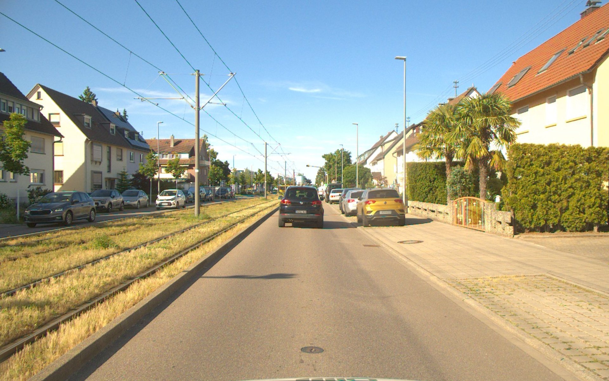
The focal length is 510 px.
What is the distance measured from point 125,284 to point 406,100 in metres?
24.0

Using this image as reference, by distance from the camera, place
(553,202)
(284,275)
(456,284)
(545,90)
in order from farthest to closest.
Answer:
(545,90) → (553,202) → (284,275) → (456,284)

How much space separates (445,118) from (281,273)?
61.9ft

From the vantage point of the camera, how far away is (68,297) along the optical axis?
7.02m

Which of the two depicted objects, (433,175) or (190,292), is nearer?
(190,292)

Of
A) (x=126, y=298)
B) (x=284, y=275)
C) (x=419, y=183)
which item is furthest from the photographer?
(x=419, y=183)

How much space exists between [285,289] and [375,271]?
99.0 inches

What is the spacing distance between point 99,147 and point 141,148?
13.8 m

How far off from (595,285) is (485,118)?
14.3 metres

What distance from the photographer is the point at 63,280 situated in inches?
324

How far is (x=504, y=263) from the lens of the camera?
10.4 meters

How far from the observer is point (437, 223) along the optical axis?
2100cm

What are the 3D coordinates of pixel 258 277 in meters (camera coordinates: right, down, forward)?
(-0.90, 1.51, 8.97)

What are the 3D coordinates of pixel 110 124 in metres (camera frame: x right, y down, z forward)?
(-24.12, -7.29, 62.21)

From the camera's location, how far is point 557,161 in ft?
50.4

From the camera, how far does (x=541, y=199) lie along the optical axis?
1534 centimetres

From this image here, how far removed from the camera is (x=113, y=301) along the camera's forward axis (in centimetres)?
673

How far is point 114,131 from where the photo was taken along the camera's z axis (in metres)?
63.6

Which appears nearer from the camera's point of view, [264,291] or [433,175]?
[264,291]

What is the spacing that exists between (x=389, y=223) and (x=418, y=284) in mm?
14501

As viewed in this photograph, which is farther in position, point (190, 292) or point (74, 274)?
point (74, 274)

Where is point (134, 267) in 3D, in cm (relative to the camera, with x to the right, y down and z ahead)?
(-326, 143, 958)

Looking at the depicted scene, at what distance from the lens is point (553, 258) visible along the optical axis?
10828 millimetres
